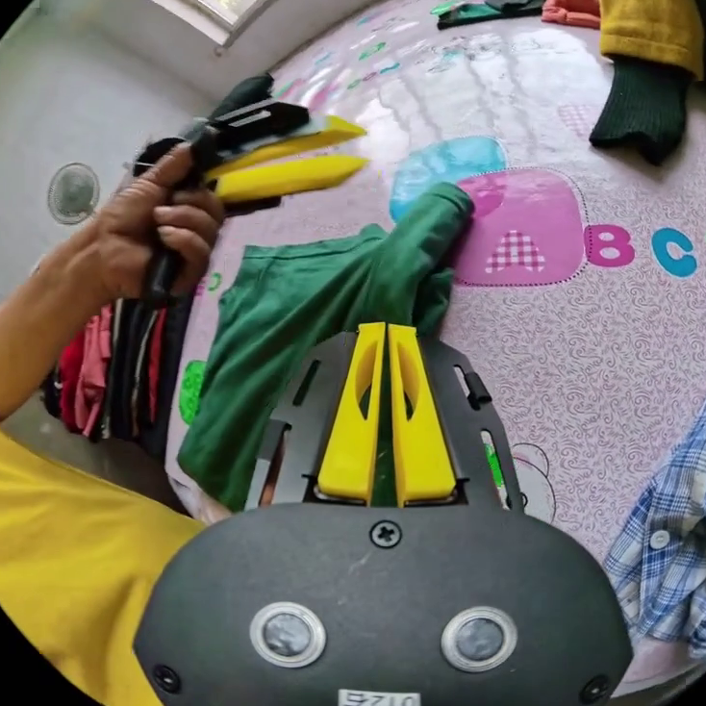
### How far are the point at [538, 209] and the point at [561, 495] from each other (centimeters)?
24

### How far are the point at [533, 293] and the point at [439, 113] from each other (centimeters)?
31

### How far are the point at [514, 229] and the point at [586, 446] from each other (centimeters)?
19

### Estimate depth: the point at [506, 225]. I need it in centimeters.
20

### Is the point at [533, 293] set back farther from the camera than the point at [561, 495]? Return a boolean.
true

### Which is closest to the camera between the point at [586, 446] and the point at [439, 113]?
point at [586, 446]

